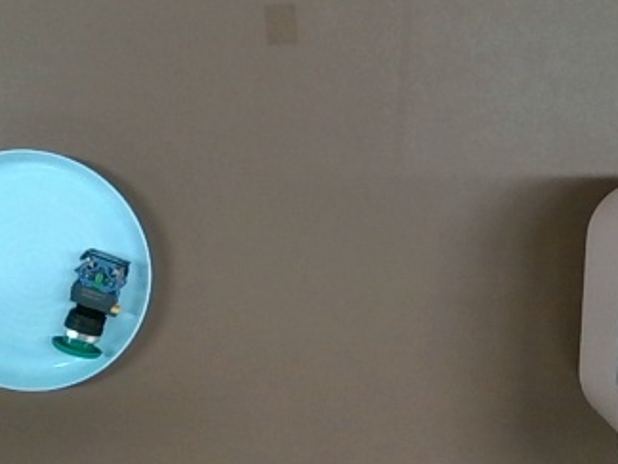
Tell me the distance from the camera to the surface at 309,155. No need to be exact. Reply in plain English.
The camera is 58 cm from the surface at 309,155.
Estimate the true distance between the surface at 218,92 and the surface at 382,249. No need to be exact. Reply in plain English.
18 cm
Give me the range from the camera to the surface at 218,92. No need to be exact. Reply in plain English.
Close to 57 cm.
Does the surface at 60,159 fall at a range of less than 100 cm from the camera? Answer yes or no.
yes
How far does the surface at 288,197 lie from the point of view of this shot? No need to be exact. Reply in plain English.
It's about 58 cm away.
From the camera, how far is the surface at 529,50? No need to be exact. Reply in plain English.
The camera is 58 cm from the surface at 529,50.
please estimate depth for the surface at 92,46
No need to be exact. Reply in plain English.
Somewhere near 56 cm.
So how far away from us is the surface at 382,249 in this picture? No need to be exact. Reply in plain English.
Somewhere near 59 cm.
